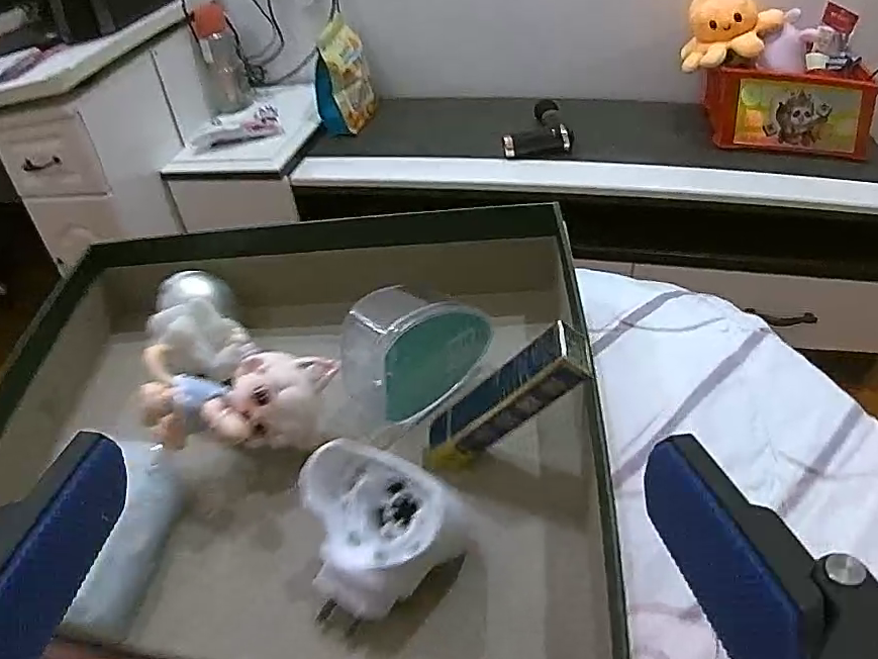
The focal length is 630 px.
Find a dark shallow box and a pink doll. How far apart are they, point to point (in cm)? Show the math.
Dark shallow box: pixel (530, 622), depth: about 19.6 cm
Pink doll: pixel (272, 402), depth: about 25.0 cm
Difference across the image: about 12.3 cm
Depth difference = 25.0 - 19.6 = 5.4 cm
Total distance = sqrt(difference across the image^2 + depth difference^2) = sqrt(12.3^2 + 5.4^2) = 13.4 cm
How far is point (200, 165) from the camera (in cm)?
123.1
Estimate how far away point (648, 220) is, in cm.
100.6
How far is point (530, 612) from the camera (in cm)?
19.9
